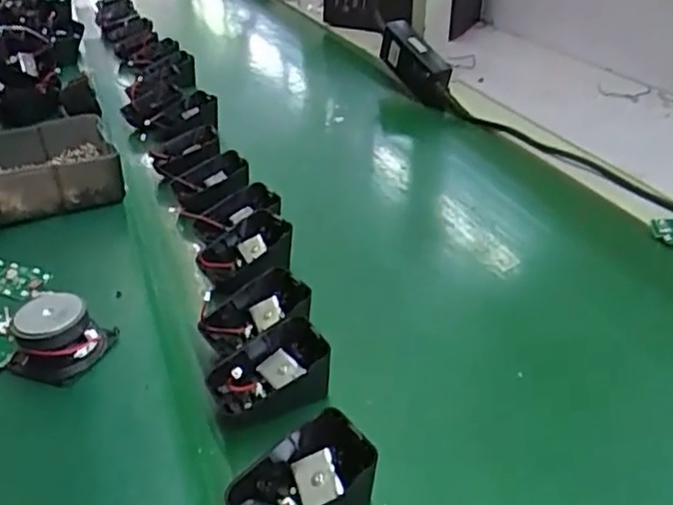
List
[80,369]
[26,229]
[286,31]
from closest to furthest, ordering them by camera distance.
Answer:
1. [80,369]
2. [26,229]
3. [286,31]

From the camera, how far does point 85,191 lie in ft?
1.91

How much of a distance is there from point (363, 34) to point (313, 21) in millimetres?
250

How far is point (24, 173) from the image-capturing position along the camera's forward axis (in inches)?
22.15

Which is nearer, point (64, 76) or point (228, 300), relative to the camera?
point (228, 300)

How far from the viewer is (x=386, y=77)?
2.959 ft

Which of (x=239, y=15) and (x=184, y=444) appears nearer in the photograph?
(x=184, y=444)

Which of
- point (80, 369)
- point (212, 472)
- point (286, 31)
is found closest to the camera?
point (212, 472)

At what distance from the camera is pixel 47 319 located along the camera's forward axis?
406 mm

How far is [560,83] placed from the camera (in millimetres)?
1098

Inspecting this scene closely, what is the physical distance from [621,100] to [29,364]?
0.75 meters

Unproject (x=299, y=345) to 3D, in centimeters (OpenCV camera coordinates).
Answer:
(-2.2, 5.5, 39.2)

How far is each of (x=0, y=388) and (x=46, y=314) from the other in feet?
0.17

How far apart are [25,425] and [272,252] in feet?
0.63

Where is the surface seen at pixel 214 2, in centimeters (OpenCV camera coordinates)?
(-31.2, -63.8, 170.3)

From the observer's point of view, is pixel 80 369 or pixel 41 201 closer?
pixel 80 369

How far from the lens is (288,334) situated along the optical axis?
39.7 cm

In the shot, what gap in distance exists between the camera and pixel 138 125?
29.92 inches

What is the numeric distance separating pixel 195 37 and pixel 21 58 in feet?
2.99

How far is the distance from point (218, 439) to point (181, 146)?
36.7 cm

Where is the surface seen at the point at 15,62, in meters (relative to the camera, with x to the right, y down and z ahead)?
(-0.378, -0.224, 0.786)

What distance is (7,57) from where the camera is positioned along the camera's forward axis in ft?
2.56

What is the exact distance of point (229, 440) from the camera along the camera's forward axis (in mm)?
375
